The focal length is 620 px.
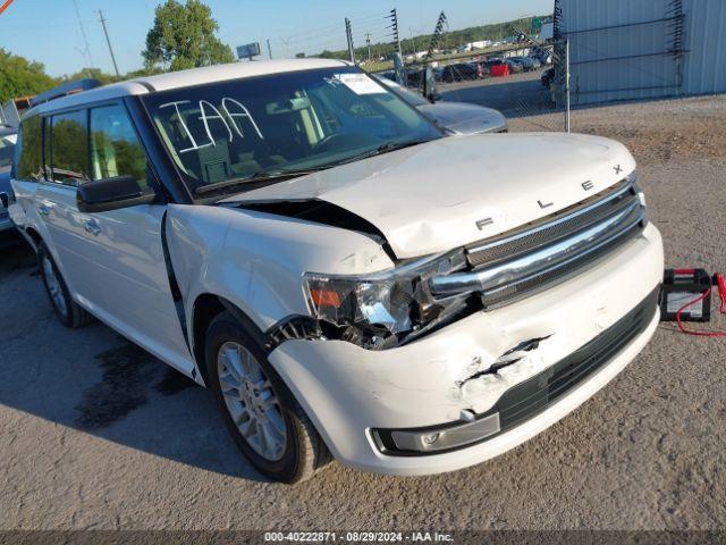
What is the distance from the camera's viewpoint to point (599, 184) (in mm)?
2729

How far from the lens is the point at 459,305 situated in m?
2.30

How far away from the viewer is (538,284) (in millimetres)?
2438

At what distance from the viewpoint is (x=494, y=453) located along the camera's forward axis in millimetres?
2316

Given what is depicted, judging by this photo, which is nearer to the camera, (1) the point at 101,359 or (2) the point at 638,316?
(2) the point at 638,316

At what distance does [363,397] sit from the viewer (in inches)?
87.3

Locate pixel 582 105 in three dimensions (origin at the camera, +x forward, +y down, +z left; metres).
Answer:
(17.86, -4.79, -6.28)

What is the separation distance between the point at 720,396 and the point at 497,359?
1623mm

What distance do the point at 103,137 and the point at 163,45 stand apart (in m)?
50.6

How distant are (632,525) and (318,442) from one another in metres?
1.28

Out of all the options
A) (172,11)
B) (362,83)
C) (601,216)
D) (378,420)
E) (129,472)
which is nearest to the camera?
(378,420)

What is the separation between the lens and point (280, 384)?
251 cm

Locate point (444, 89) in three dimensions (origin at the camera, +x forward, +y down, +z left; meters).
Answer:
(31.17, -9.15, -4.05)

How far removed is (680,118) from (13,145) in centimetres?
1270

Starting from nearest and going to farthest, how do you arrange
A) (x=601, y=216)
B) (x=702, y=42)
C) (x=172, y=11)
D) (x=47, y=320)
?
1. (x=601, y=216)
2. (x=47, y=320)
3. (x=702, y=42)
4. (x=172, y=11)

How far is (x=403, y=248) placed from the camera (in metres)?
2.21

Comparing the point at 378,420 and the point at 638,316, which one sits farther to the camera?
the point at 638,316

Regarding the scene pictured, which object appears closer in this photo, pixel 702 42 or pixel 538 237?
pixel 538 237

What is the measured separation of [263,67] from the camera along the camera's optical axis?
3.82m

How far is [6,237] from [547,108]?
1475 cm

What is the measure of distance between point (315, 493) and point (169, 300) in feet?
4.01

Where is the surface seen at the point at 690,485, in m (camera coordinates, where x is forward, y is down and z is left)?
(2.59, 0.88, -1.36)

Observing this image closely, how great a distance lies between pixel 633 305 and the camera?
272 cm
